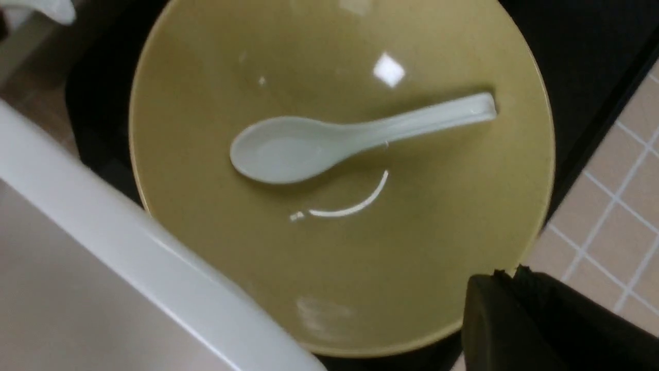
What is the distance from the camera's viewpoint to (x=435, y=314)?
246 mm

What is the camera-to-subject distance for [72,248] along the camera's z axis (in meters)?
0.304

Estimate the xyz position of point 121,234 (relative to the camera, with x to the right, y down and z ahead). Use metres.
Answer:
(-0.076, 0.015, 0.168)

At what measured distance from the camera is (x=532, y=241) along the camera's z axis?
0.791ft

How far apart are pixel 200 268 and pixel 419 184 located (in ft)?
0.587

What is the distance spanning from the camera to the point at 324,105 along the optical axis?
32.6cm

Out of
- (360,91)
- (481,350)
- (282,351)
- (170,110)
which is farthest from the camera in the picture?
(360,91)

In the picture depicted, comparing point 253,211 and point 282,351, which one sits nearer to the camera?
point 282,351

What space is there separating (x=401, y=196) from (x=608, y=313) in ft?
0.733

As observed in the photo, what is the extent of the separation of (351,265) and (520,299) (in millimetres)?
197

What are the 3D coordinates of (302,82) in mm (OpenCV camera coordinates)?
(-20, -75, 319)

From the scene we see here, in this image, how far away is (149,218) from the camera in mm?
174

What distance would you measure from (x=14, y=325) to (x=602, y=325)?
329mm

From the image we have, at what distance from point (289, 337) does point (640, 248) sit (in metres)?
0.286

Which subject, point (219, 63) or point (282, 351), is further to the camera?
point (219, 63)

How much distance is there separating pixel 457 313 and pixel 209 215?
14.7cm

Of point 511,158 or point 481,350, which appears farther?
point 511,158

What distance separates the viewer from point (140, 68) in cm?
23.5

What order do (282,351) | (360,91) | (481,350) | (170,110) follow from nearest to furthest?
(481,350) → (282,351) → (170,110) → (360,91)

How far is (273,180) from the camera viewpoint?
0.298 meters

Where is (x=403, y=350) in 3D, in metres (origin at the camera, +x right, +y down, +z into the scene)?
(0.036, 0.080, 0.234)

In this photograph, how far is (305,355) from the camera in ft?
0.541

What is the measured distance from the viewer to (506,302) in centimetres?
9.5
